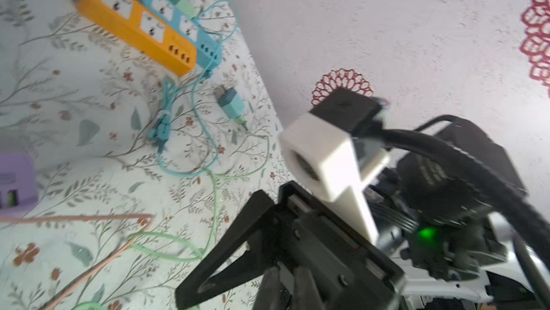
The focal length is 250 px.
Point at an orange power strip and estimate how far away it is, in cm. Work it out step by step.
Pixel: (136, 24)
Opposite edges: (128, 45), (150, 11)
Size in the image = sqrt((150 - 128)^2 + (45 - 11)^2) = 40 px
True size: about 5.6 cm
Depth = focal length * true size / size in the image = 250 * 5.6 / 40 = 35.0 cm
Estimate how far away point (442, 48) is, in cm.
56.5
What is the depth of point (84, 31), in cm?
31.5
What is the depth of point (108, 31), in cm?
33.7
